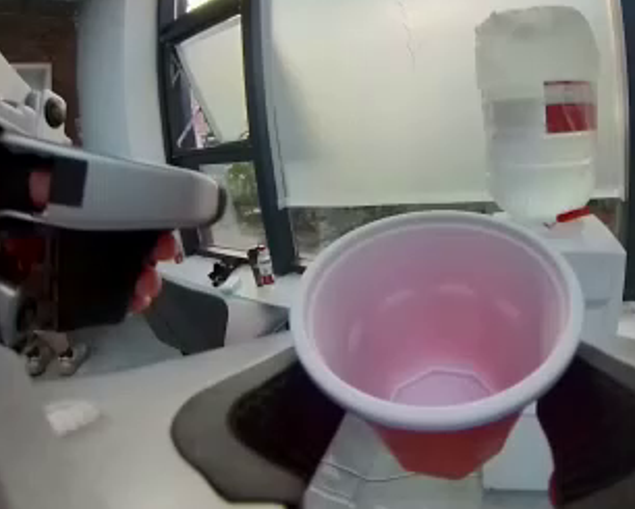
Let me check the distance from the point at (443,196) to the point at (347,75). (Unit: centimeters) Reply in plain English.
Going straight from the point at (443,196) to the point at (347,75) covers 69.4 cm.

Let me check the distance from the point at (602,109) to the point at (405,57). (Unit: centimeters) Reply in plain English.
Going straight from the point at (602,109) to the point at (405,57) covers 81.8 cm.

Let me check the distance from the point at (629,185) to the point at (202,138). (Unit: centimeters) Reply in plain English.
Going straight from the point at (629,185) to the point at (202,138) covers 234.8 cm.

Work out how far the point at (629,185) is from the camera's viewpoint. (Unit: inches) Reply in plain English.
The point at (629,185) lies at roughly 26.8 in from the camera.

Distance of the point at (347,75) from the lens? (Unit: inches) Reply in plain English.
The distance between the lens and the point at (347,75) is 49.8 in.

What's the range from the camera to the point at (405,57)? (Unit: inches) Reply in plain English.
Seen from the camera, the point at (405,57) lies at a depth of 42.2 in.

